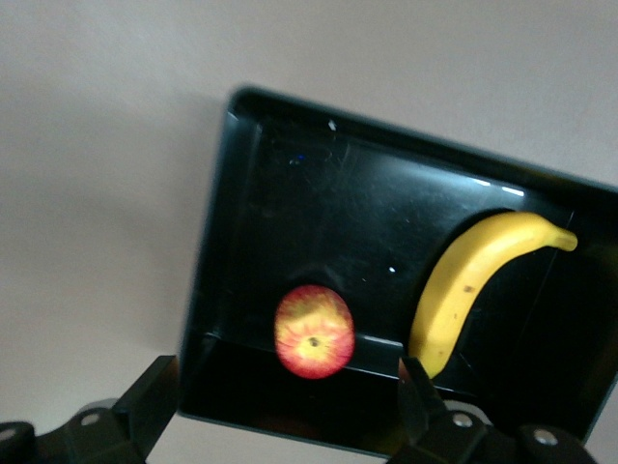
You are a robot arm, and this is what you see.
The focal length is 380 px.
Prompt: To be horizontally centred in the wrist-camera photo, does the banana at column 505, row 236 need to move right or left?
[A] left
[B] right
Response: [A]

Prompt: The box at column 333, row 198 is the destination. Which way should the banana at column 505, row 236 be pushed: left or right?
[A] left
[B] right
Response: [A]

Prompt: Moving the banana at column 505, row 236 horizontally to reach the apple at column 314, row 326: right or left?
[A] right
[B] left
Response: [B]

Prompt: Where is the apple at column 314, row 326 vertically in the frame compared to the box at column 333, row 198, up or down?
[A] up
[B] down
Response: [B]

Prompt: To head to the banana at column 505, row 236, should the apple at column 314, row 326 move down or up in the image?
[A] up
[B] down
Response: [A]

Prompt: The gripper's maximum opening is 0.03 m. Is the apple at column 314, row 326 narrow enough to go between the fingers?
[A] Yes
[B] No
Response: [B]

